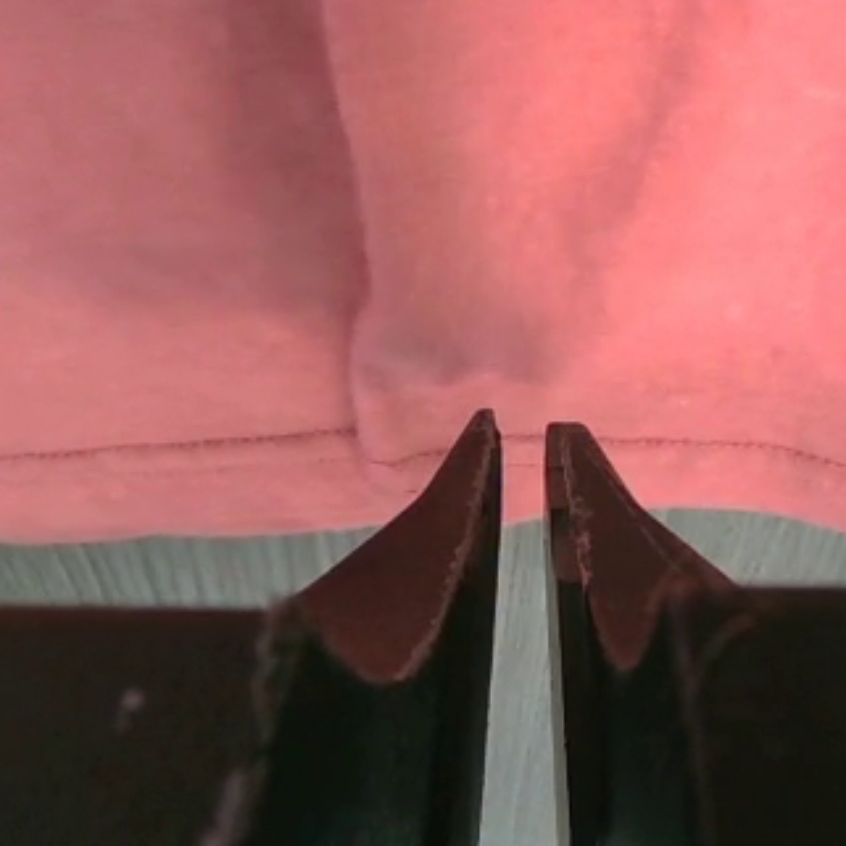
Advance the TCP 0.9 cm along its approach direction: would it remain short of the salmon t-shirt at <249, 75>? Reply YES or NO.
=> YES
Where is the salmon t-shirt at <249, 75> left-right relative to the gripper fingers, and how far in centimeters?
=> Left: 3.3 cm
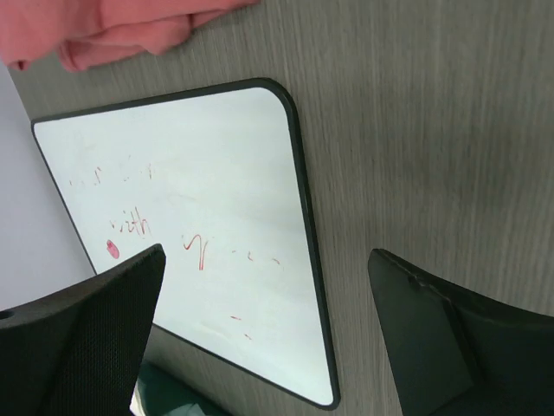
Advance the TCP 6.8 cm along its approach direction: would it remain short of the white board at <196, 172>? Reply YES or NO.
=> YES
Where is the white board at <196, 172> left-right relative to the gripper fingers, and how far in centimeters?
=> Left: 6.3 cm
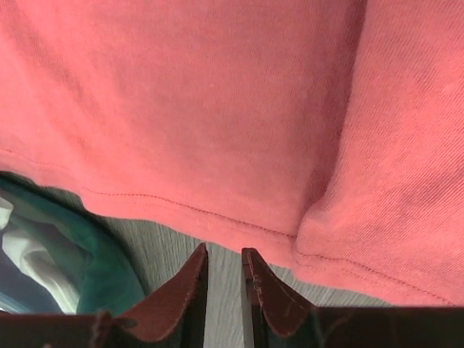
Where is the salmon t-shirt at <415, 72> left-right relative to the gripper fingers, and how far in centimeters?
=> Right: 4.7 cm
